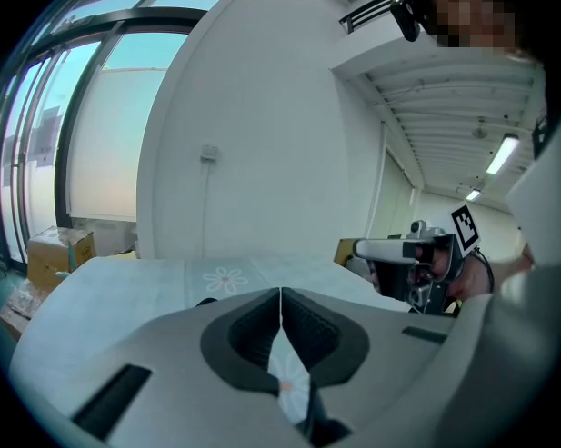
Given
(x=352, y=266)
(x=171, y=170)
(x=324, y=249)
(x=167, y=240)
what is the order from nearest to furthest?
(x=171, y=170), (x=167, y=240), (x=324, y=249), (x=352, y=266)

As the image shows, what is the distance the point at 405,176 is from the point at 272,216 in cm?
373.5

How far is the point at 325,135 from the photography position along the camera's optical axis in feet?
3.199

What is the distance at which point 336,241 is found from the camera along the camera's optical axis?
1.383 metres

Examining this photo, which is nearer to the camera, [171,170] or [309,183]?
[171,170]

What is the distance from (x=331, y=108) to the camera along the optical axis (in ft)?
3.049

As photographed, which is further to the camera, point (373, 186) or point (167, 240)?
point (373, 186)

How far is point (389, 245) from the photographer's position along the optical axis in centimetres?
14.6

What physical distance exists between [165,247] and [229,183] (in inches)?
20.58

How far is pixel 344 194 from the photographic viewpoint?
1.252 m

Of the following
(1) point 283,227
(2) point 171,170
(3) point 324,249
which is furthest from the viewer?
(3) point 324,249

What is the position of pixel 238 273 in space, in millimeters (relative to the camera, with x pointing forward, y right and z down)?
(493, -159, 191)

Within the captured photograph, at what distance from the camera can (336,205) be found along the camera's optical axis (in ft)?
4.054

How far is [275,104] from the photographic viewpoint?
0.720 meters

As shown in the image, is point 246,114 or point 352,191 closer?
point 246,114

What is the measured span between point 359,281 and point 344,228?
92.5 centimetres

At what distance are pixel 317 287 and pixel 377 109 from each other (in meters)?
2.085

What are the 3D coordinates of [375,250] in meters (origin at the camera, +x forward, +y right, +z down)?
(0.156, 0.124, 0.035)

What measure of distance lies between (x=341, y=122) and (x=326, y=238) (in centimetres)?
110.9

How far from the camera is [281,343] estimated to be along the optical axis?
252 millimetres

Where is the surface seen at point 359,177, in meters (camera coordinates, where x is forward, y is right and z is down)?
(1.334, 0.864, -0.505)

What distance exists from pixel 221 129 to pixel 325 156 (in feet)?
2.606

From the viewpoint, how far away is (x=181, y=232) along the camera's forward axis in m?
0.668
